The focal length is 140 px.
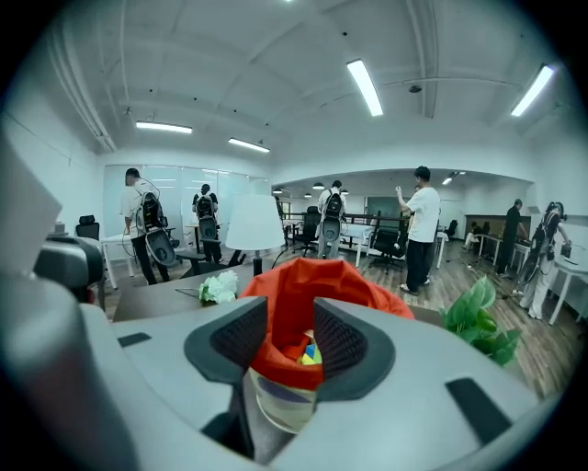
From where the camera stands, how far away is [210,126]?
315.8 centimetres

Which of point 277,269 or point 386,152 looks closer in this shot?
point 277,269

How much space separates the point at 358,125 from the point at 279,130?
93.62 inches

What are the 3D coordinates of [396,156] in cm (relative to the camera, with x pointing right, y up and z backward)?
(245.8, 177.2, -260.3)

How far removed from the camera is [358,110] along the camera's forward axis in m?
2.498

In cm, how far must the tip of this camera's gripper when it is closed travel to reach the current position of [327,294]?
13.8

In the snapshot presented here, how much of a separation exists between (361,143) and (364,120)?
65.0 centimetres

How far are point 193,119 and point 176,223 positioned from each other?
9.612ft

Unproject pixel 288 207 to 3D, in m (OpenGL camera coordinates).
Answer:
(-0.171, 0.991, -5.663)

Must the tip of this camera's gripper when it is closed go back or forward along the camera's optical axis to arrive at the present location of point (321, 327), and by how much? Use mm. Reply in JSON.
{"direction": "back", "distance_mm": 26}

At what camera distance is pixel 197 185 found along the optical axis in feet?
11.787

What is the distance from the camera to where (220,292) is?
0.395 m

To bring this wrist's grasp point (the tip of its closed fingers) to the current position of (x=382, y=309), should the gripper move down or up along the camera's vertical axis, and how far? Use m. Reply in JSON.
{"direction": "down", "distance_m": 0.037}

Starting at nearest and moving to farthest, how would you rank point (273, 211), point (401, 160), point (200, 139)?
point (273, 211) → point (401, 160) → point (200, 139)

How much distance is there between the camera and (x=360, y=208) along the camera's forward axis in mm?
4729

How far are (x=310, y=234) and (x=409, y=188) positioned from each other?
3.516 m

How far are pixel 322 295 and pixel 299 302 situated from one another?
4.3 cm

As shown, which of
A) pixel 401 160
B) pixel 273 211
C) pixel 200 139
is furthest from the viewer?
pixel 200 139

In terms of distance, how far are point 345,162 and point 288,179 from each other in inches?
85.39

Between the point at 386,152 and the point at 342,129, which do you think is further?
the point at 342,129

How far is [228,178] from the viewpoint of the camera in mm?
4229

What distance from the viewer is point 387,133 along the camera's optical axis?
8.420ft

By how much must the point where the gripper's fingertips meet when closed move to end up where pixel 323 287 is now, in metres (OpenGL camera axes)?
(0.058, -0.041, -0.112)

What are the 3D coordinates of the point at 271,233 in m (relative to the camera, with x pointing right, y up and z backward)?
(-0.070, -0.006, -0.447)

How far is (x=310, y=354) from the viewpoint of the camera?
20.4 centimetres

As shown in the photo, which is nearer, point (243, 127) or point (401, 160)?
point (401, 160)

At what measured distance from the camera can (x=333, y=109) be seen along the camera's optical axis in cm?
269.7
